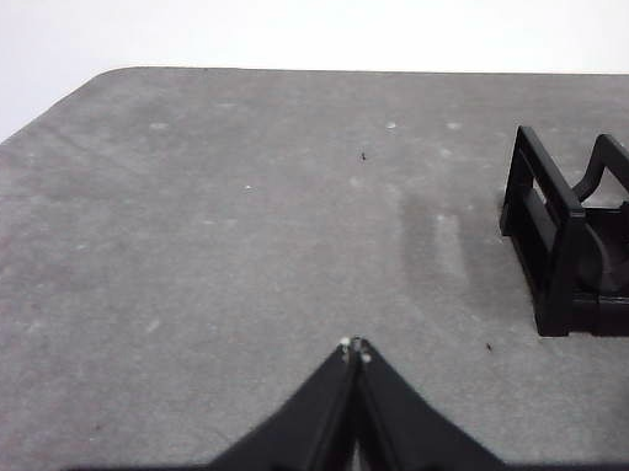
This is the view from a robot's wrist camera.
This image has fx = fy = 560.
**Question:** Please give distance of point (377, 231) from point (131, 294).
A. 6.7 inches
B. 1.8 inches
C. 3.5 inches
**Answer:** A

**Question:** I need to know: is point (377, 231) nearer the camera than point (41, 368) is?
A. Yes
B. No
**Answer:** B

**Question:** Depth estimate for point (131, 294), please.
A. 13.6 inches
B. 29.5 inches
**Answer:** A

**Question:** Camera-to-point (168, 422) range?
A. 19.4 inches
B. 36.3 inches
C. 68.1 inches
D. 10.3 inches
**Answer:** D

**Question:** How far does the camera sit from point (356, 64)?
A. 52.3 inches
B. 29.8 inches
**Answer:** B

**Question:** What depth would a depth sensor at the camera report for point (211, 296)?
A. 13.4 inches
B. 6.5 inches
**Answer:** A

